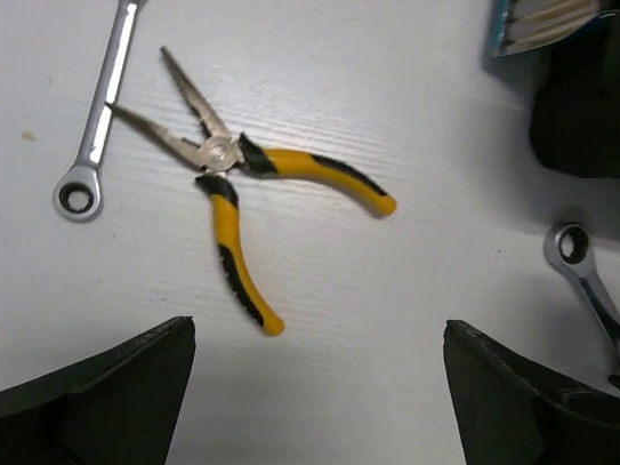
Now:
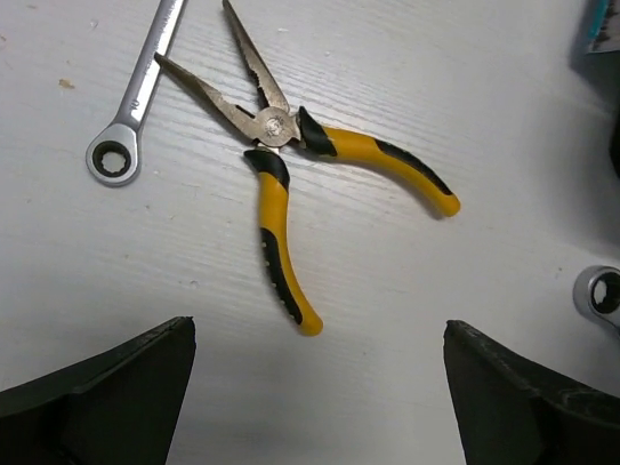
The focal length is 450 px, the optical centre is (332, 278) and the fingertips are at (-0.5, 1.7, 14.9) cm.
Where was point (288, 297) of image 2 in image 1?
[249, 303]
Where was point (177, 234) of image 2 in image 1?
[143, 258]
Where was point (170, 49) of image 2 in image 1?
[119, 95]
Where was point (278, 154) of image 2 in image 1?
[225, 177]
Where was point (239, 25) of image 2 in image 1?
[177, 69]
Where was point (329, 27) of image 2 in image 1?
[259, 60]
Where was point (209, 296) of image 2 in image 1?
[178, 310]
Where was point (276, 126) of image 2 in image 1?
[221, 152]
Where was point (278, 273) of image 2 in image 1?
[237, 283]
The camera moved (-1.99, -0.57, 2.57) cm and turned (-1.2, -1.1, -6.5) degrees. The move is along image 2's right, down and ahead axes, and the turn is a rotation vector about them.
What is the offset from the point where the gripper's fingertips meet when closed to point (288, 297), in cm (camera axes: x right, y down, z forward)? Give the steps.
Match in image 1: (249, 303)
Lens distortion: small
Without the rotation = (249, 303) rotated by (1.2, 1.1, 6.5) degrees = (256, 284)
Shift in x = 256 − 288 = -32 px
Pixels from centre = 256 − 332 = -76 px
Depth = (focal length × move right − pixels from centre × move ahead) ÷ shift = (450 × (-1.99) − (-76) × 2.57) ÷ (-32) = (-895.5 − (-195.32)) ÷ (-32) = -700.18 ÷ (-32) = 21.9 cm
Right of the camera = (x − centre x) × depth ÷ focal length = (288 − 332) × 21.9 ÷ 450 = -2.1 cm
Down from the camera = (y − centre y) × depth ÷ focal length = (297 − 278) × 21.9 ÷ 450 = 0.9 cm
Offset = (right, down, depth) − fingertips = (-2.1, 0.9, 21.9) − (-0.5, 1.7, 14.9) = (-1.6, -0.8, 7.0) cm
Would the fingertips close on that exact spot? no
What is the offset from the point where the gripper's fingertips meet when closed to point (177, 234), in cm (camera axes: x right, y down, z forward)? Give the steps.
Match in image 1: (143, 258)
Lens distortion: small
Without the rotation = (143, 258) rotated by (1.2, 1.1, 6.5) degrees = (157, 228)
Shift in x = 157 − 177 = -20 px
Pixels from centre = 157 − 332 = -175 px
Depth = (focal length × move right − pixels from centre × move ahead) ÷ shift = (450 × (-1.99) − (-175) × 2.57) ÷ (-20) = (-895.5 − (-449.75)) ÷ (-20) = -445.75 ÷ (-20) = 22.3 cm
Right of the camera = (x − centre x) × depth ÷ focal length = (177 − 332) × 22.3 ÷ 450 = -7.7 cm
Down from the camera = (y − centre y) × depth ÷ focal length = (234 − 278) × 22.3 ÷ 450 = -2.2 cm
Offset = (right, down, depth) − fingertips = (-7.7, -2.2, 22.3) − (-0.5, 1.7, 14.9) = (-7.2, -3.9, 7.4) cm
Would the fingertips close on that exact spot? no
